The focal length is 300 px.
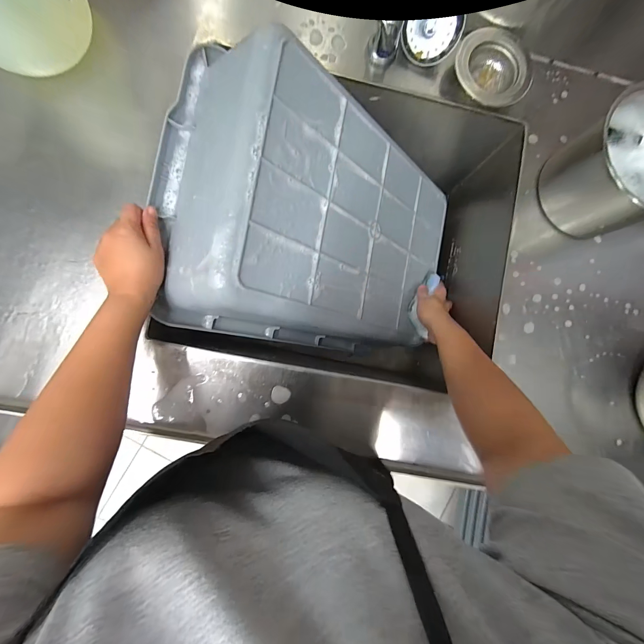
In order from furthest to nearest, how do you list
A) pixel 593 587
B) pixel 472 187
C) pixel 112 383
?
pixel 472 187 > pixel 112 383 > pixel 593 587

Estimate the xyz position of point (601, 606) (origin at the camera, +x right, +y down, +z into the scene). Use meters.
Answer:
(0.112, 0.114, 0.121)

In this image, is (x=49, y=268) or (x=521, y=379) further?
(x=521, y=379)

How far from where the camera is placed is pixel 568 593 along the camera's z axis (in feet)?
0.43

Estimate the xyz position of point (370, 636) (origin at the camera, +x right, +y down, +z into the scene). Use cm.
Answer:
(2.0, 12.8, 12.3)

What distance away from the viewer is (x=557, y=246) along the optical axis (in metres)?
0.45

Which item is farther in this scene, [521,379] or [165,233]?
[521,379]

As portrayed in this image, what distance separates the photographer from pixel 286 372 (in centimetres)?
40.1

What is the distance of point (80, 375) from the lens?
0.27 metres

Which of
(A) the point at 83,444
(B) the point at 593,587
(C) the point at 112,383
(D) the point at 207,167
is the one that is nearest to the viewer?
(B) the point at 593,587

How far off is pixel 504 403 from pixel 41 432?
41.3 centimetres

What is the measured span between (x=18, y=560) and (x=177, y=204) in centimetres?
35.2

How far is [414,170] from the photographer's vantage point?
51.8cm

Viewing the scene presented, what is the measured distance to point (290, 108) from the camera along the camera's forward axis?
1.093ft

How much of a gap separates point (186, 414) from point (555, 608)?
37.2 cm

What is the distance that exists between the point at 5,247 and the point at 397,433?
2.316 ft

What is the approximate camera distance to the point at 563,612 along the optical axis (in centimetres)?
12.5

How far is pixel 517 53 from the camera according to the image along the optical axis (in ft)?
1.39

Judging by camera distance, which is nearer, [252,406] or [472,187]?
[252,406]

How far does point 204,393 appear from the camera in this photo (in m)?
0.39

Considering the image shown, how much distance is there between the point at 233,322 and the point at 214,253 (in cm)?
17.9

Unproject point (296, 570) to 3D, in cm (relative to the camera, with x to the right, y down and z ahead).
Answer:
(-1.3, 12.6, 15.3)

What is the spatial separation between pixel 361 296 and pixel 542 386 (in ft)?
0.96
